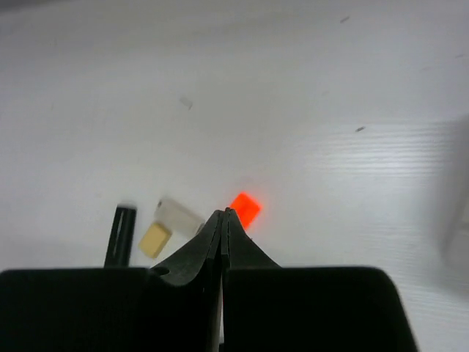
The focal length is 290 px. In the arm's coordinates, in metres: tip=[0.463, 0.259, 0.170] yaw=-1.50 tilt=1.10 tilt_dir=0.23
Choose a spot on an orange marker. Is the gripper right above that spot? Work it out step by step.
Orange marker: pixel (247, 207)
Where the gripper would land: (274, 225)
Offset right in the image ≈ -0.024 m
Offset up in the image ≈ 0.017 m
Image right, in the arm's axes = (cos(yaw), sin(yaw)) = (cos(-1.50), sin(-1.50)) = (0.071, -0.997)
Image up, in the arm's axes = (-sin(yaw), cos(yaw)) = (0.997, 0.071)
Move = offset right * image right + offset up * image up = -0.024 * (0.071, -0.997) + 0.017 * (0.997, 0.071) = (0.015, 0.025) m
Goal = tip + move = (0.463, 0.259) + (0.015, 0.025) = (0.478, 0.284) m
Distance to move = sqrt(0.015^2 + 0.025^2) = 0.029 m
Lined up (within 0.02 m)? 0.029 >= 0.02, so no
